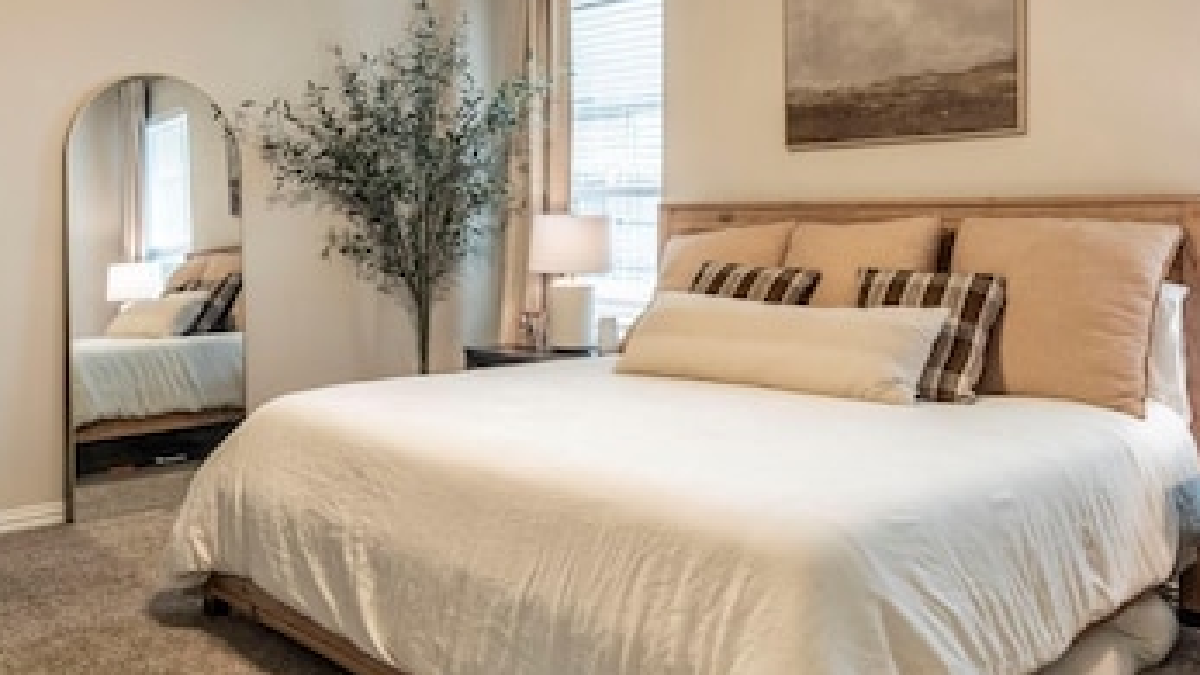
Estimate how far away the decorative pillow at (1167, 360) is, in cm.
290.2
